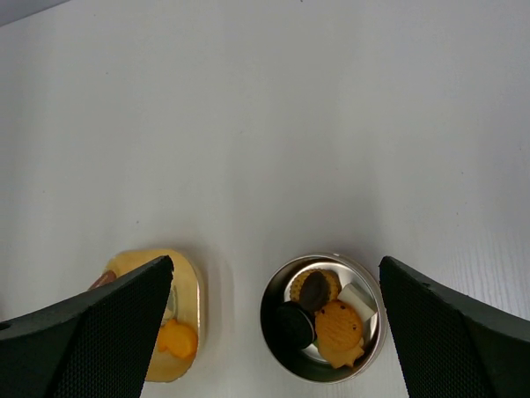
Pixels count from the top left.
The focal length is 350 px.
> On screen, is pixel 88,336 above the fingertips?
No
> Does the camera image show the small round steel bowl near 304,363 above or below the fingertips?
Below
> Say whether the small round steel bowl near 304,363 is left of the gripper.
No
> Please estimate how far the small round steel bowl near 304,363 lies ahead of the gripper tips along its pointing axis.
About 2.0 centimetres
